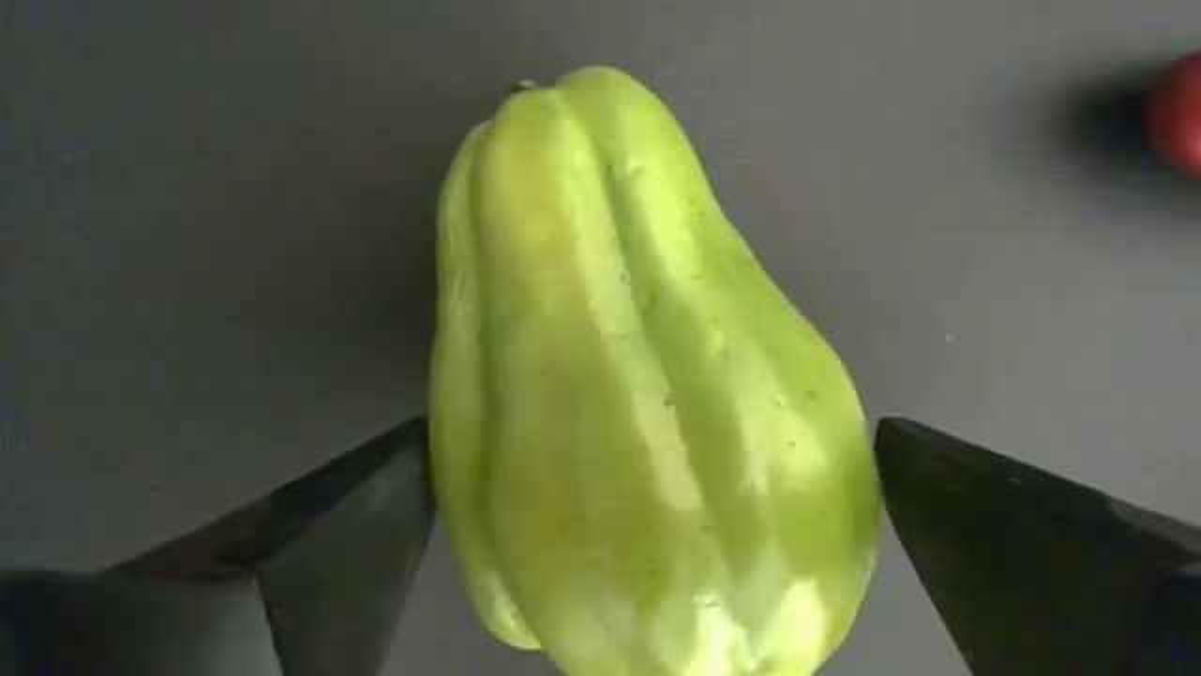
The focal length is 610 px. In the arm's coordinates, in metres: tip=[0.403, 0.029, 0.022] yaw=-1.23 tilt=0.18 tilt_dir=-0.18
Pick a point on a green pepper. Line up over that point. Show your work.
Green pepper: pixel (629, 357)
Where the gripper would land: (663, 444)
Error right in the image ~ -0.009 m
Error up in the image ~ 0.021 m
Image right, in the arm's axes = (cos(yaw), sin(yaw)) = (cos(-1.23), sin(-1.23)) = (0.334, -0.942)
Image up, in the arm's axes = (-sin(yaw), cos(yaw)) = (0.942, 0.334)
Move = error right * image right + error up * image up = -0.009 * (0.334, -0.942) + 0.021 * (0.942, 0.334) = (0.017, 0.015) m
Goal = tip + move = (0.403, 0.029) + (0.017, 0.015) = (0.420, 0.044) m
Length of the move = sqrt(0.017**2 + 0.015**2) = 0.023 m
Lined up before the move (within 0.02 m)? 0.023 >= 0.02, so no
